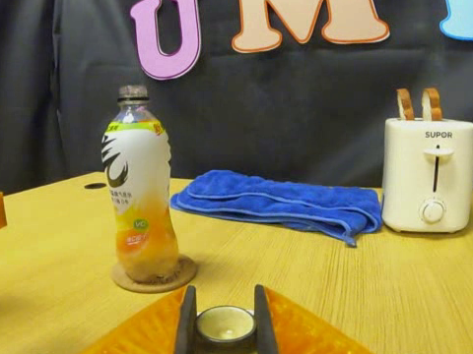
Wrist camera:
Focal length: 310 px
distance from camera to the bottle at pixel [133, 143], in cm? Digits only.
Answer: 25.7
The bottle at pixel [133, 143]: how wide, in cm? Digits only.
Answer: 5.5
